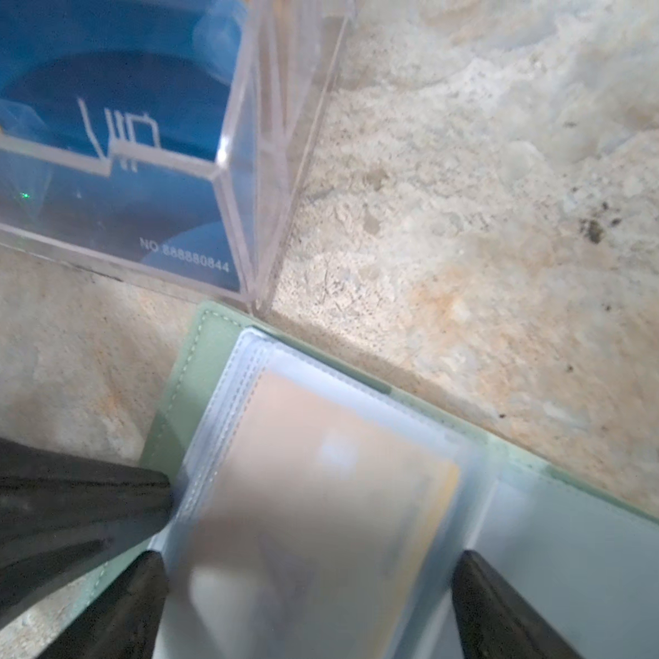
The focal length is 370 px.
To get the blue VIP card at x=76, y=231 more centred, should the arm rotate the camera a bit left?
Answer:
yes
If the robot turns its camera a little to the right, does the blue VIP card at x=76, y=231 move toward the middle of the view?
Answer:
no
